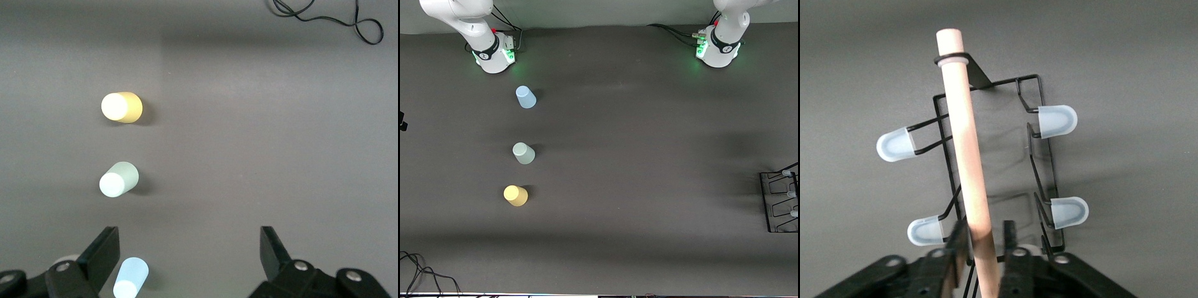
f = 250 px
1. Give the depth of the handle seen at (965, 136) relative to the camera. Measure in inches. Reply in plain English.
It's about 5.5 inches away.
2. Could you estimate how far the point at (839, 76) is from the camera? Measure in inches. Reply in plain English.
Maybe 12.6 inches.
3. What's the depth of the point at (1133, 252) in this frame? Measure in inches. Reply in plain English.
Approximately 12.7 inches.
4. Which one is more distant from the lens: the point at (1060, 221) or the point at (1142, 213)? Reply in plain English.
The point at (1142, 213) is further.
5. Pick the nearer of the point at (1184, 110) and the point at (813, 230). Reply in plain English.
The point at (1184, 110), it seems.
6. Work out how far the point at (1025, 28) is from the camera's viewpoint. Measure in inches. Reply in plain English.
Close to 11.8 inches.
